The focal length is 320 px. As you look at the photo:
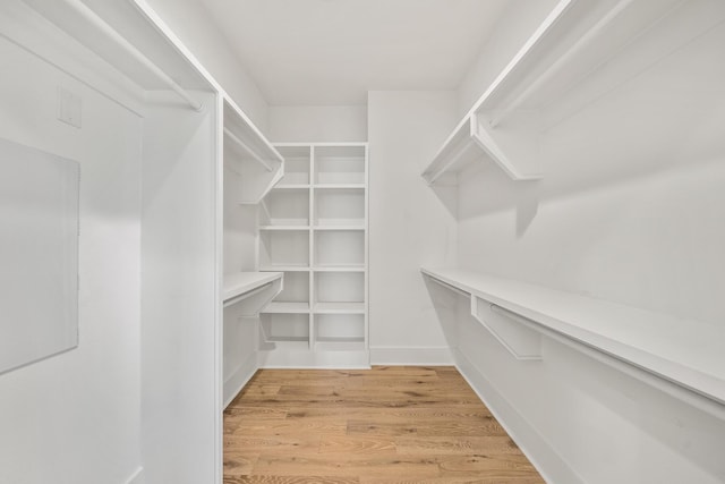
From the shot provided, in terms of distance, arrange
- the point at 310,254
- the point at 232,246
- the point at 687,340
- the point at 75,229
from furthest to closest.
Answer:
the point at 310,254 > the point at 232,246 > the point at 75,229 > the point at 687,340

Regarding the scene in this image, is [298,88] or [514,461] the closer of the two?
[514,461]

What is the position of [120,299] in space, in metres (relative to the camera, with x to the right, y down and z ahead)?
(-0.85, 0.20, 1.11)

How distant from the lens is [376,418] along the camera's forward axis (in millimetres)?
1810

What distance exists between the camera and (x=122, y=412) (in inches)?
44.4

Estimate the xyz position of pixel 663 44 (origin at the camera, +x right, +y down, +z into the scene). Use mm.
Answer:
(778, -510, 824)

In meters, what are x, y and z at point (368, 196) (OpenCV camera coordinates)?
(0.05, -0.37, 2.62)

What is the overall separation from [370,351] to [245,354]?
0.98m

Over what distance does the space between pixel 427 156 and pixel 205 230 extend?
200 cm

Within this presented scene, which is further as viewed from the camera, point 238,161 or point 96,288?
point 238,161

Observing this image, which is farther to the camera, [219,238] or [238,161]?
[238,161]

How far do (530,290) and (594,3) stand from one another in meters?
0.94

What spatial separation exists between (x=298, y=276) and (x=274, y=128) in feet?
4.51

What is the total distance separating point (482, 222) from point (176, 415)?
6.25 ft

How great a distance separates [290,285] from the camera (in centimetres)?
288

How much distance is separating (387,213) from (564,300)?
5.72ft

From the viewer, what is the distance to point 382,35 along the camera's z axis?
199cm

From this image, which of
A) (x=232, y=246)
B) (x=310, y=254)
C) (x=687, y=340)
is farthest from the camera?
(x=310, y=254)

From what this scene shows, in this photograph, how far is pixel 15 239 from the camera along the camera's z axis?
2.61ft

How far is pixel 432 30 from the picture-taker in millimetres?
1947

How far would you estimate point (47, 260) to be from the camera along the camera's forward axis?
879 millimetres

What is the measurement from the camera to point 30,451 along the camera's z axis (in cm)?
83

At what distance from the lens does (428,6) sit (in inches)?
69.1
